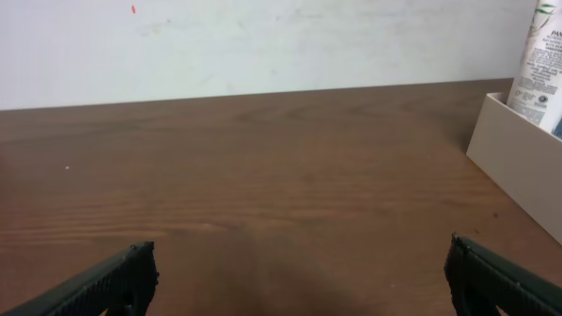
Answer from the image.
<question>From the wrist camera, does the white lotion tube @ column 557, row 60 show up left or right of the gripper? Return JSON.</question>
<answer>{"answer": "right"}</answer>
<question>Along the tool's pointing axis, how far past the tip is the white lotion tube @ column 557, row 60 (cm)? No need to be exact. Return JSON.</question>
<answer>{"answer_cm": 23}</answer>
